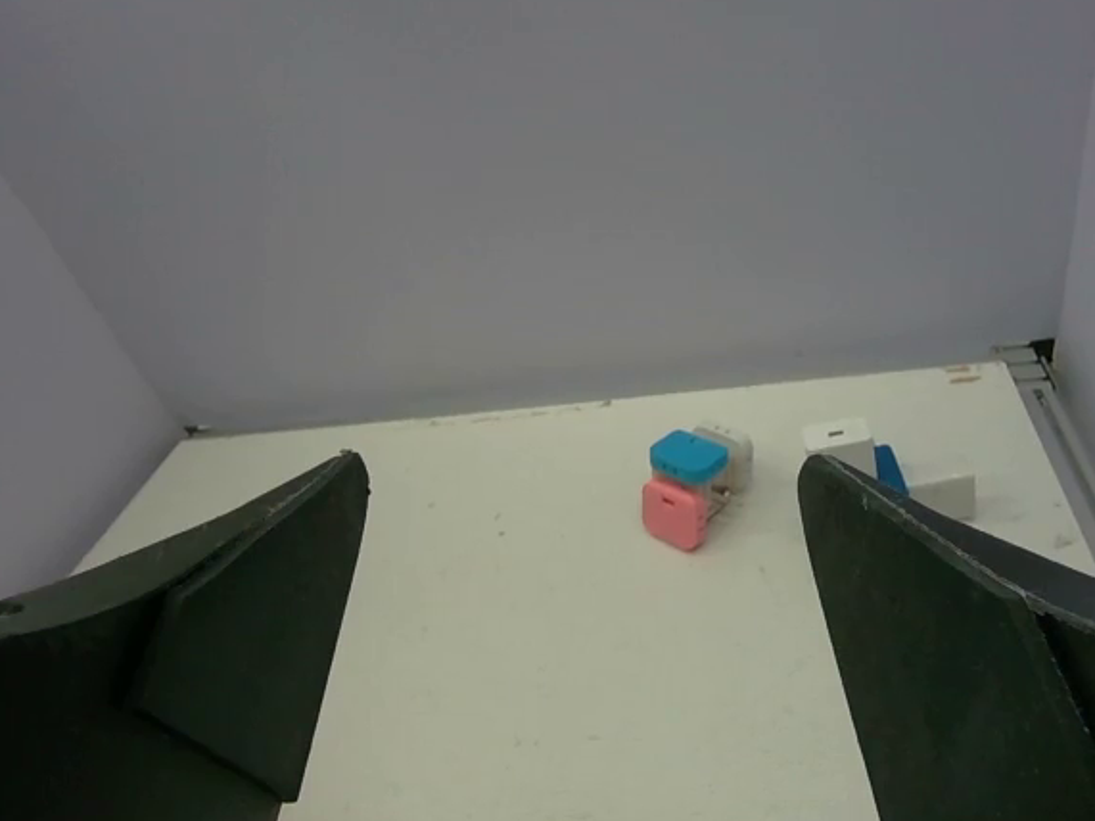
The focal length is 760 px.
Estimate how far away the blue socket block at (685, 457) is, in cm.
73.9
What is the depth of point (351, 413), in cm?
106.0
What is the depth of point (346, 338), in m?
0.979
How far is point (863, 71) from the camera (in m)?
0.692
